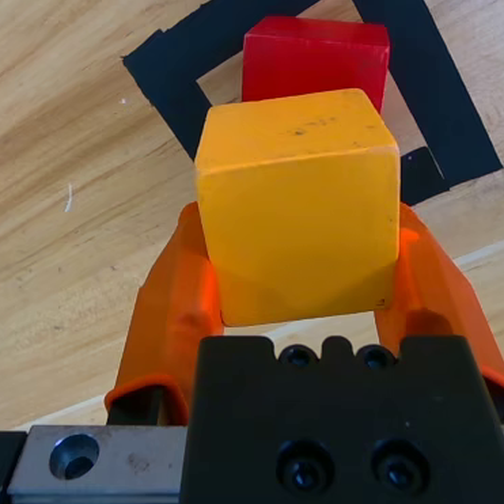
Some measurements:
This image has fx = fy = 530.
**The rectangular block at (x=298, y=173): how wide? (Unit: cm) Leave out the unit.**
4.2

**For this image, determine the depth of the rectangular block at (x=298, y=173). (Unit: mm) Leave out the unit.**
108

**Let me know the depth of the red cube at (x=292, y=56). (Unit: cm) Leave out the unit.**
14.5

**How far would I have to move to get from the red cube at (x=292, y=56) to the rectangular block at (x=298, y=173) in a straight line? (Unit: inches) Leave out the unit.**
1.9

